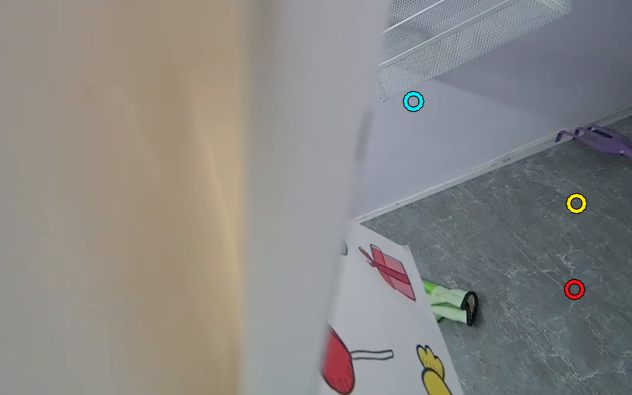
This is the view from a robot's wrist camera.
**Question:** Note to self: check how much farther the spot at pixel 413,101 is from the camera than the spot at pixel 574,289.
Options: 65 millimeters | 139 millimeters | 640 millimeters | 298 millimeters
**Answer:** 139 millimeters

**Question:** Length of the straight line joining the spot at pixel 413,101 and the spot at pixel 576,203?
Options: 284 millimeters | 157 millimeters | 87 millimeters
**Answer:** 284 millimeters

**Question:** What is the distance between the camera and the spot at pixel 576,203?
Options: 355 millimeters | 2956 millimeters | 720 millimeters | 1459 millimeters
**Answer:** 720 millimeters

